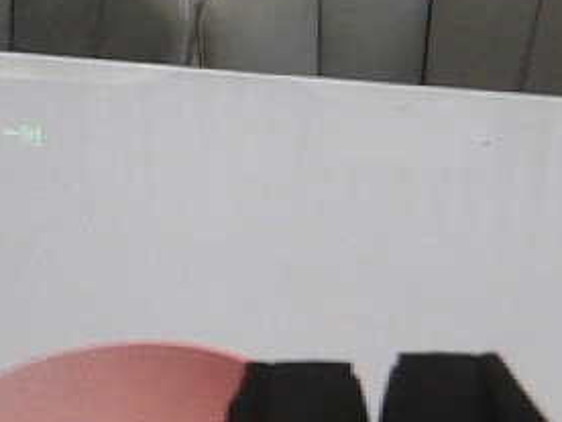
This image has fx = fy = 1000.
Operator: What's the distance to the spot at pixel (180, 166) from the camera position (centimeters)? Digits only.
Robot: 69.6
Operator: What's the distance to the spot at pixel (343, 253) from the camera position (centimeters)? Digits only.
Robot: 58.1
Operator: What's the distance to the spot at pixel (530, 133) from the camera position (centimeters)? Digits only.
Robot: 76.7
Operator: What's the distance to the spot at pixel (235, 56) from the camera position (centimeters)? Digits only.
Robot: 109.5
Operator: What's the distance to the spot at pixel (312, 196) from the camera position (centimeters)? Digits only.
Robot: 65.4
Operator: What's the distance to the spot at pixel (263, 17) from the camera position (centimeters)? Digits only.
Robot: 110.5
